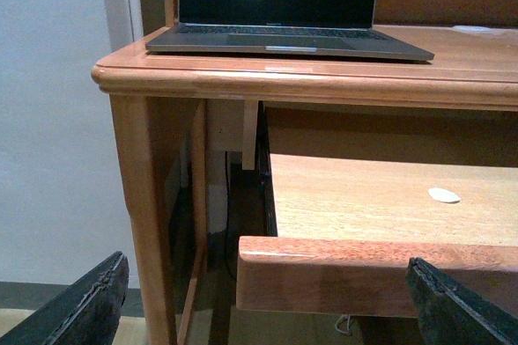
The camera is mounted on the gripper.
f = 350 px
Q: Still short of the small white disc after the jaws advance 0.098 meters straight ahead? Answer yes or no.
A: yes
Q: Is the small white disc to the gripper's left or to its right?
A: right
